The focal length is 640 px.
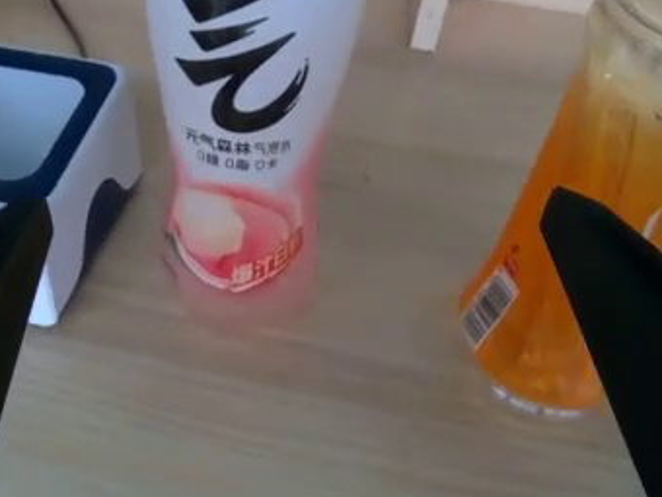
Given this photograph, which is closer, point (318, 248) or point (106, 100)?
point (106, 100)

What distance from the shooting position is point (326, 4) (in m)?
0.173

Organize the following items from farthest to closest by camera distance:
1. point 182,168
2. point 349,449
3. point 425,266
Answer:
point 425,266 → point 349,449 → point 182,168

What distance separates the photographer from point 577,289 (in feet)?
0.392

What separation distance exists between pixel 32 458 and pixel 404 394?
15.1 centimetres

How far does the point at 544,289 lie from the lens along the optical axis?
23.1cm

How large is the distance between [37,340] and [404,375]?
0.159 metres

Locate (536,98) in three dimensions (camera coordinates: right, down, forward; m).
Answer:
(0.134, -0.100, 0.445)

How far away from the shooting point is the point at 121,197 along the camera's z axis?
317 millimetres

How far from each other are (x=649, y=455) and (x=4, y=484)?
0.706ft

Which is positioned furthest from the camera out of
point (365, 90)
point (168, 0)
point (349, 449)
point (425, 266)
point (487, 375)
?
point (365, 90)

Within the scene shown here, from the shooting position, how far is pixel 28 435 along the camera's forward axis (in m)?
0.237

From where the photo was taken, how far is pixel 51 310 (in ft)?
0.847

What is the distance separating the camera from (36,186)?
0.242 metres

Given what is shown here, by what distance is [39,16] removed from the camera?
45.4 cm

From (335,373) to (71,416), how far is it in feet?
0.362

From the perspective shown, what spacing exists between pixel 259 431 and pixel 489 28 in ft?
1.233

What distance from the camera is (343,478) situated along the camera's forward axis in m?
0.247

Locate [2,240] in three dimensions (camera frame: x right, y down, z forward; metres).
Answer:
(-0.052, -0.001, 0.095)

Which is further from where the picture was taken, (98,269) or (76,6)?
(76,6)

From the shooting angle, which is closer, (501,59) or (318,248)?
(318,248)

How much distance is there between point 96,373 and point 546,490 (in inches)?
7.25

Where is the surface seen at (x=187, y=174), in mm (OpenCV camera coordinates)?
(-50, -25, 216)
